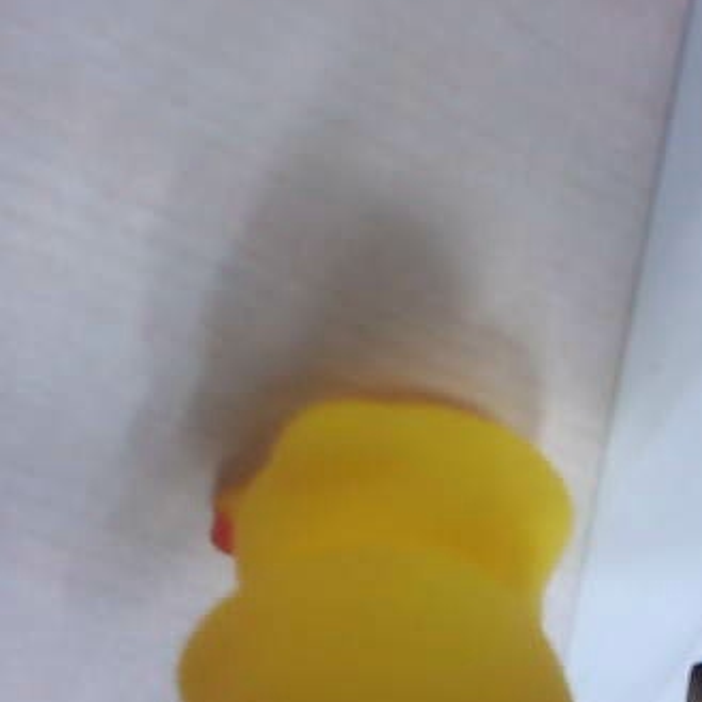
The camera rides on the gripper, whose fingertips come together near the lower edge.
For the jaws to point directly at the yellow duck doll, the camera frame direction is up.
The off-center distance of the yellow duck doll from the gripper centerline is 0.3 in to the right.
The yellow duck doll is at a depth of 3.2 in.
